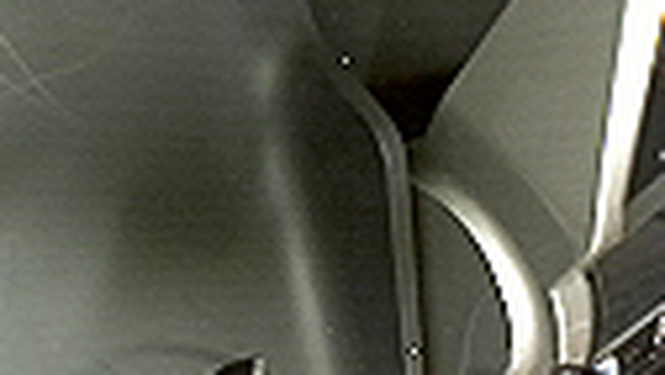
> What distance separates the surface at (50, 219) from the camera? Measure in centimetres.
around 16.8 cm
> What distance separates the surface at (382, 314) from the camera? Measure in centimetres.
around 21.4 cm
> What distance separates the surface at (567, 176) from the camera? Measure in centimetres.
around 15.6 cm
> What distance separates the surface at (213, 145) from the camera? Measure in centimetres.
around 19.6 cm
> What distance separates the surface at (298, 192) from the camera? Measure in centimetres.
around 21.0 cm
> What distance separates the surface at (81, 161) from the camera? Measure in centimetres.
around 17.2 cm
